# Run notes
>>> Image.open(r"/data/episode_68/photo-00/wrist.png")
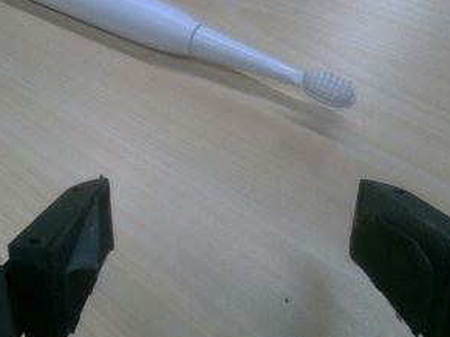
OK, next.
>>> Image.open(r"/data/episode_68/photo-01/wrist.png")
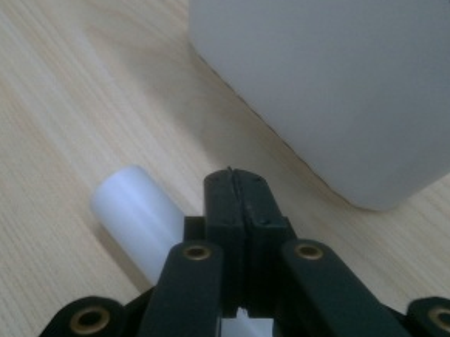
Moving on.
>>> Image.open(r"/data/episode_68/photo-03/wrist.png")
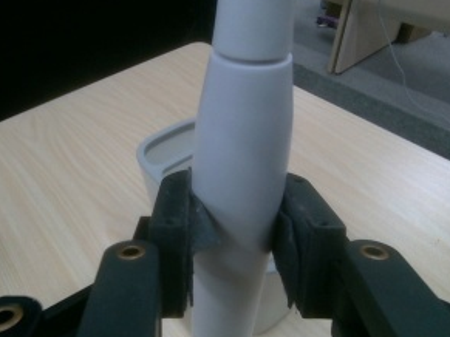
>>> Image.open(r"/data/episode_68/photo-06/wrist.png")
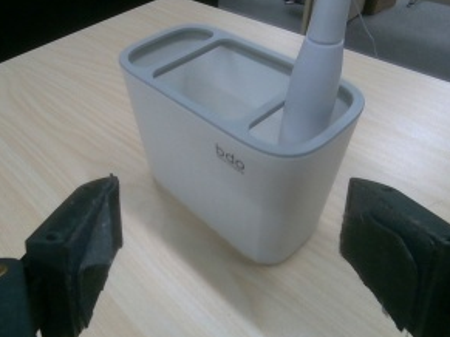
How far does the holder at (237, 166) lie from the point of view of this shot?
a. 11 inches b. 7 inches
b
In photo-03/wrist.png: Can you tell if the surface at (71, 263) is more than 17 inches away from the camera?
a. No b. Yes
a
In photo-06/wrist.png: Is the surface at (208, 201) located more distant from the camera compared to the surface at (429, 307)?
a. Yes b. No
a
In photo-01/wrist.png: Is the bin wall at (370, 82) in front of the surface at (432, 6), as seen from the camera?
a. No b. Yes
a
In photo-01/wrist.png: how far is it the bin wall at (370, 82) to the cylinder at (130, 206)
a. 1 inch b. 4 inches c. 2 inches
b
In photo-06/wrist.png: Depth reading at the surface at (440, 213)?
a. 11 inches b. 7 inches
a
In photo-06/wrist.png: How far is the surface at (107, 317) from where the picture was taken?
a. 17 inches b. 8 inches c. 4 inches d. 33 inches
b
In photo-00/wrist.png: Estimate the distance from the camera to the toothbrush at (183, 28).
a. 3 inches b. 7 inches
b
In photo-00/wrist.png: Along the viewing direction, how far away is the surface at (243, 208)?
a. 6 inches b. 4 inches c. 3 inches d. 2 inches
a
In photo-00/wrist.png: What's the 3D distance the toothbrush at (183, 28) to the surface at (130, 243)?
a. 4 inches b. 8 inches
a
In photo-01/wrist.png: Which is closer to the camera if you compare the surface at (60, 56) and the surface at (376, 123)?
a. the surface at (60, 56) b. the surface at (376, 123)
b
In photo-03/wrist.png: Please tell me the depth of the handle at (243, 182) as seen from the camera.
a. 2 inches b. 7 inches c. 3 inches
c
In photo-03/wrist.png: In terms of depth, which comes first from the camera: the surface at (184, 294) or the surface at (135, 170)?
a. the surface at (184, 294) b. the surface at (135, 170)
a
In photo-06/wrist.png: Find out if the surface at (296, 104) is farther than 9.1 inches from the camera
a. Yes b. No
b
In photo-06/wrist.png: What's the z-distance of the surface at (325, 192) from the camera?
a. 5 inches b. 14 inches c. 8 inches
c
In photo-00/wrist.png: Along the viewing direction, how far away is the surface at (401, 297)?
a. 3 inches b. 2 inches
a
